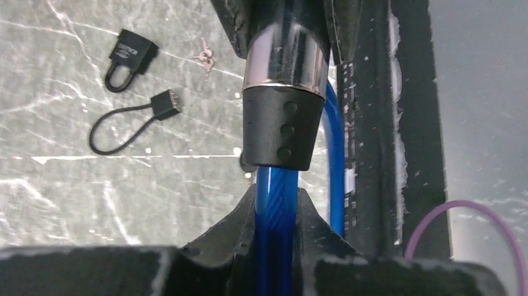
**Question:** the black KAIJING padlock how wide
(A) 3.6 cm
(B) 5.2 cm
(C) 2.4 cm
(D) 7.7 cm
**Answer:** B

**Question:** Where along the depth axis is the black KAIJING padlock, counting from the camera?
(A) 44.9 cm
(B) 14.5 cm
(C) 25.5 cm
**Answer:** A

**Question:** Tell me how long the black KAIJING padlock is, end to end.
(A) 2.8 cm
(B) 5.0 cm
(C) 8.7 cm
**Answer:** C

